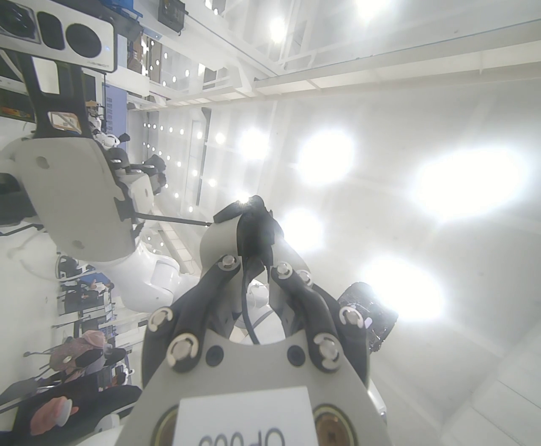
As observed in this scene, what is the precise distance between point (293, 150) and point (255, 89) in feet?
6.993

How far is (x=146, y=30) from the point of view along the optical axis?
4.435m

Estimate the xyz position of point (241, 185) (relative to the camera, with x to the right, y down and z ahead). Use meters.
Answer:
(-0.540, -1.079, 5.558)

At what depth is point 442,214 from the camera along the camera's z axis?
2865 mm

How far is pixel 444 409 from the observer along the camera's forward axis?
133.75 inches

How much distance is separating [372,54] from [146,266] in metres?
4.811

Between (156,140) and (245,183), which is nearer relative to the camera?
(245,183)

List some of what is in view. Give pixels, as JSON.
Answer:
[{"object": "thin black zip tie", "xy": [244, 313]}]

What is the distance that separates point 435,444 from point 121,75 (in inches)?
419.29

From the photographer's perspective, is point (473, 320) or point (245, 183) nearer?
point (473, 320)

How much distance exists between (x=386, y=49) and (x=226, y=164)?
14.170 ft

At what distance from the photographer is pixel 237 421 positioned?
0.154 ft

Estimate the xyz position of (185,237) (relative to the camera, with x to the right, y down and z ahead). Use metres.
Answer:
(-2.593, 0.566, 6.519)

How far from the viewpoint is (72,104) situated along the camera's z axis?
0.163 meters

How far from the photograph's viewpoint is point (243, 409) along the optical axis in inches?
1.90

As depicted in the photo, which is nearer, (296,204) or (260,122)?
(296,204)

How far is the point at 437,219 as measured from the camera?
9.560 ft

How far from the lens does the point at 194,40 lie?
462.8 cm
